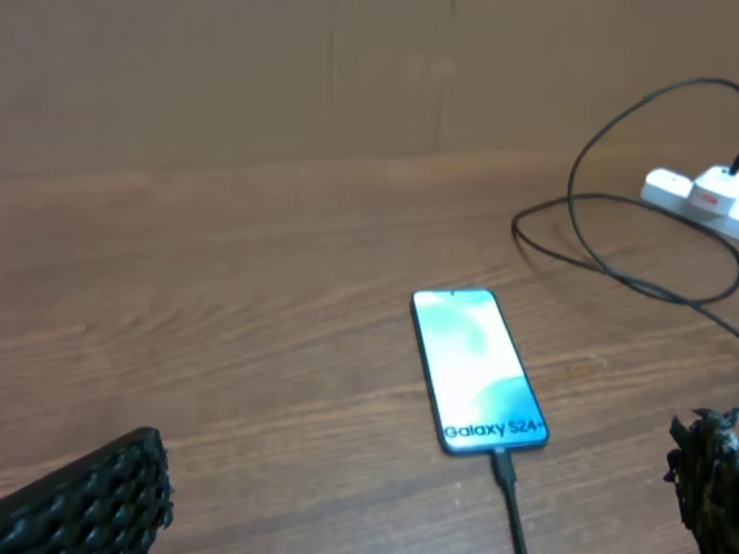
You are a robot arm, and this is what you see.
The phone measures 77 mm across.
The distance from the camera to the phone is 359 mm.
